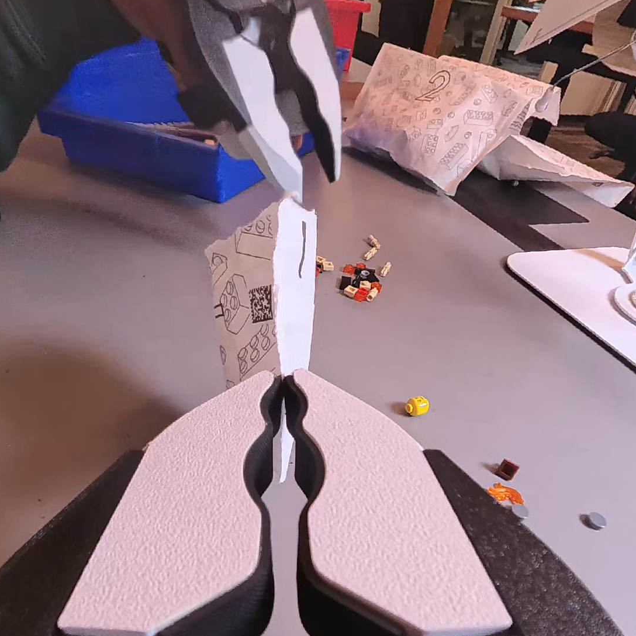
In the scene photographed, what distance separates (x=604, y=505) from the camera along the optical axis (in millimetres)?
223

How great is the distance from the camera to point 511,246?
47.9 cm

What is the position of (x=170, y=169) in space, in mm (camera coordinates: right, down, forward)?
(-141, -129, 463)

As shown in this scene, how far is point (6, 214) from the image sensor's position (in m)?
0.391

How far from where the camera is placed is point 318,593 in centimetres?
6.3

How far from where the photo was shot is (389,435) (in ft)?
0.324

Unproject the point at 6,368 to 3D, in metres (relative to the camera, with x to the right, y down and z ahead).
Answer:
(-0.169, 0.030, 0.241)

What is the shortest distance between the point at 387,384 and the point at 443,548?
20.7 cm

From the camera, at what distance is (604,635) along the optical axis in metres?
0.059

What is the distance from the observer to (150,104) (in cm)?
61.3

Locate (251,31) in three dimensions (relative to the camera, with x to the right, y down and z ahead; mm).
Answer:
(-43, -161, 314)

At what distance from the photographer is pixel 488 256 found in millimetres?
453

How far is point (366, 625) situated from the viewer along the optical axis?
0.196ft
